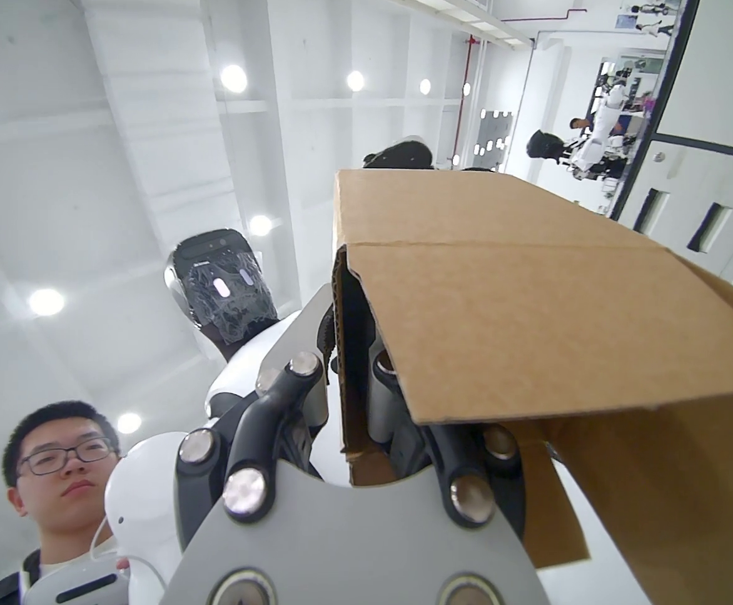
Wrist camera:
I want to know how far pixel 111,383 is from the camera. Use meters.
3.087 meters.
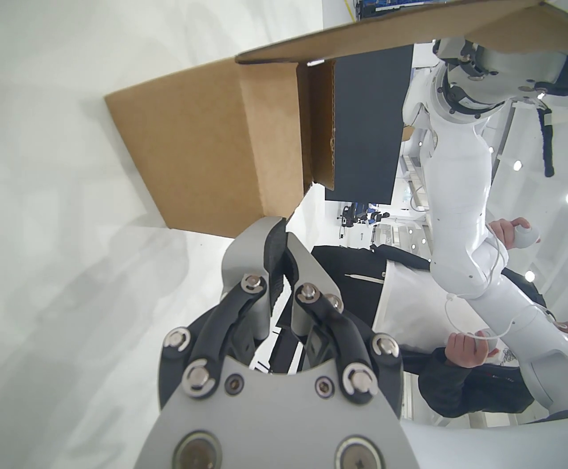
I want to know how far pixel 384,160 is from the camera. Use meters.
0.968 meters.
